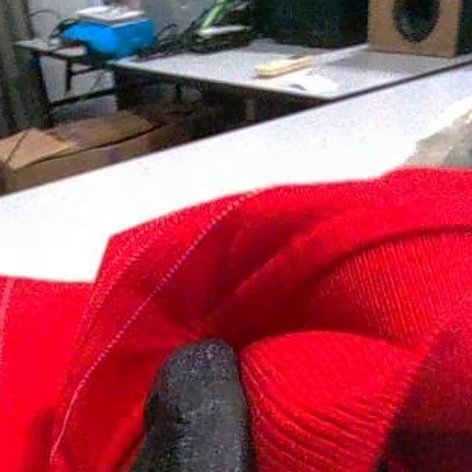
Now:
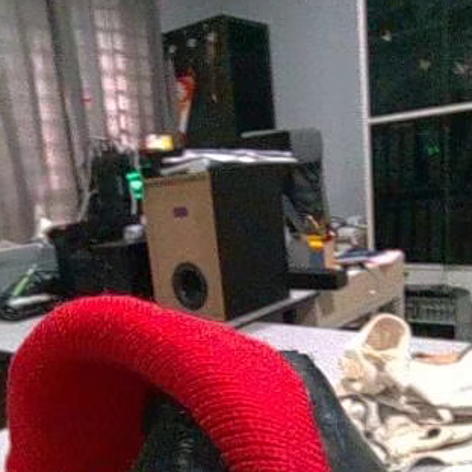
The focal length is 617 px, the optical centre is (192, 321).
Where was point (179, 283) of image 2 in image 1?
[402, 7]
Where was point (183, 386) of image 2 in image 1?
on the gripper
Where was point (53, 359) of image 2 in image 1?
on the gripper
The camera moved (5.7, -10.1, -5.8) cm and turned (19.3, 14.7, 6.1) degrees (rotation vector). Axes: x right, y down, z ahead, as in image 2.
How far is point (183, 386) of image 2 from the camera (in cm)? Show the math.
Match in image 1: it moves with the camera, so can't triangulate
Depth by eye ≈ 6.7 cm
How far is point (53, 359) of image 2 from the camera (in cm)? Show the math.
Match in image 1: it moves with the camera, so can't triangulate
Depth by eye ≈ 8.1 cm
